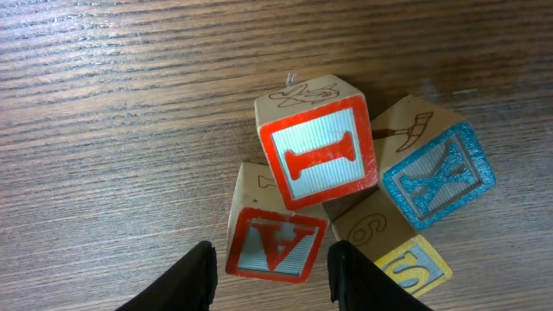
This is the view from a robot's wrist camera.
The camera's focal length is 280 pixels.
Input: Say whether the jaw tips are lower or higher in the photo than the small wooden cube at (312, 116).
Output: Lower.
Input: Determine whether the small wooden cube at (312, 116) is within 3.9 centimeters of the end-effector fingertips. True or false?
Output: False.
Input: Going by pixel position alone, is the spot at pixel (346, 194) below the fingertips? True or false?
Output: False.
